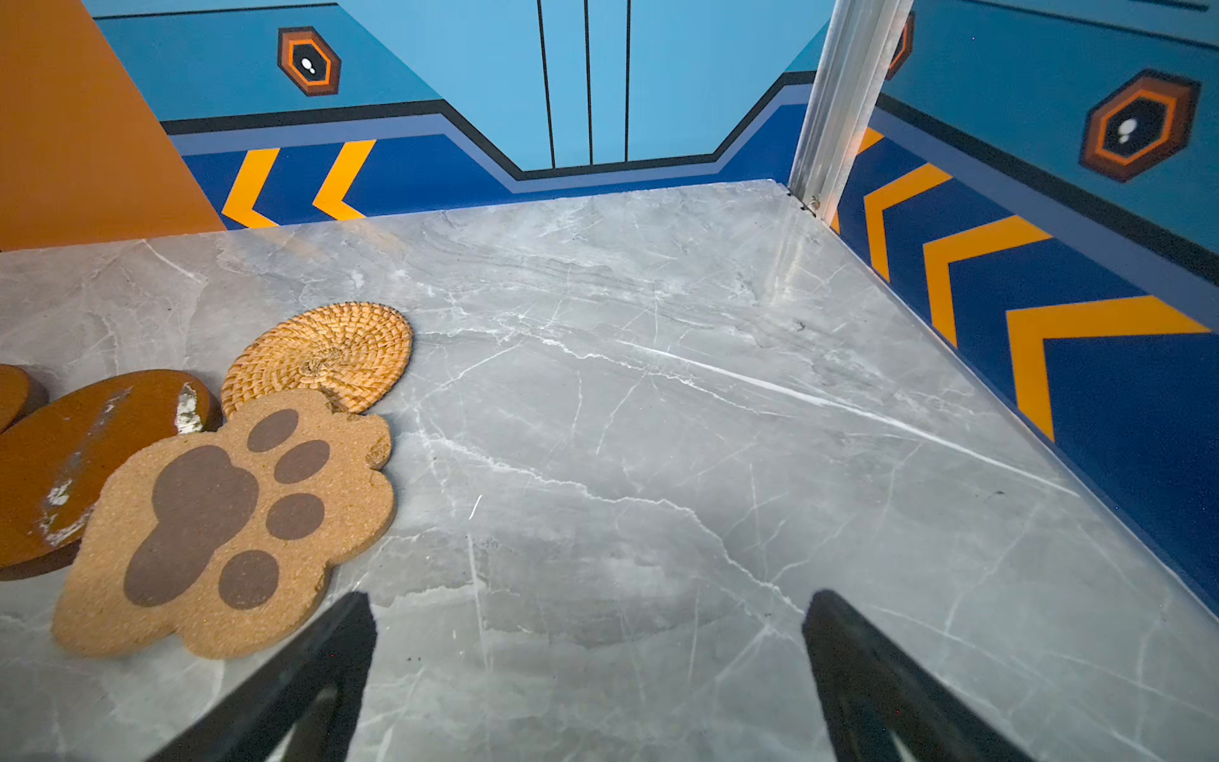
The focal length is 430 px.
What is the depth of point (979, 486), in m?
0.20
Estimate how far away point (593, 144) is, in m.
0.41
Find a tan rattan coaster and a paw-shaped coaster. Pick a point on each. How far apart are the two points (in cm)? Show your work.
Tan rattan coaster: pixel (322, 356), depth ≈ 26.5 cm
Paw-shaped coaster: pixel (224, 521), depth ≈ 18.9 cm
Offset across the image ≈ 7.1 cm
Depth offset = 26.5 − 18.9 = 7.6 cm
Straight-line distance = √(offset across the image² + depth offset²) = √(7.1² + 7.6²) = 10.4 cm
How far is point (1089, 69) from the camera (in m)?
0.23
